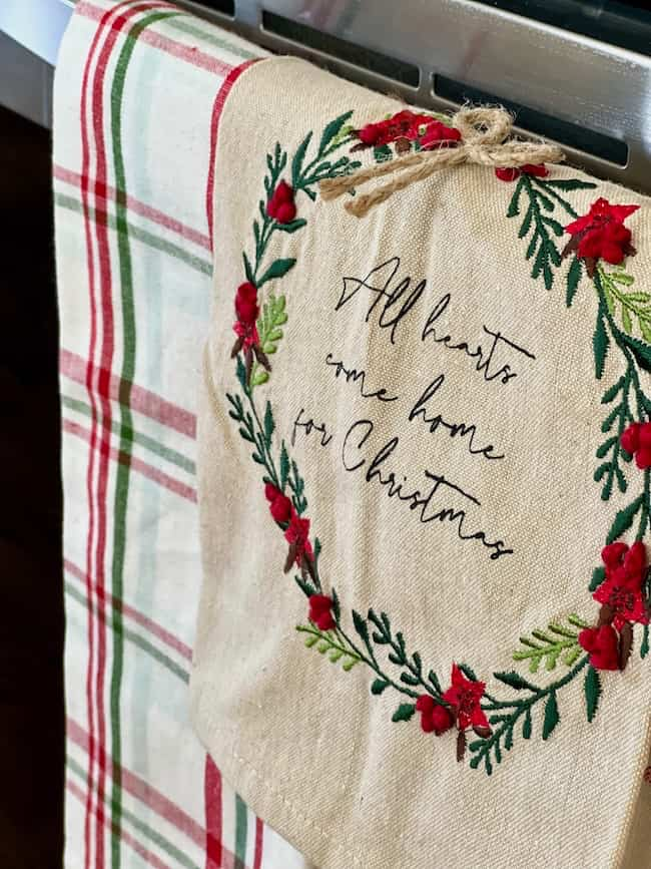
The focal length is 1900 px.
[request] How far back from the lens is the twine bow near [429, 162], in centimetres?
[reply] 67.5 centimetres
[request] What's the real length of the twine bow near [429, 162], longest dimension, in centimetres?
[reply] 8.5 centimetres
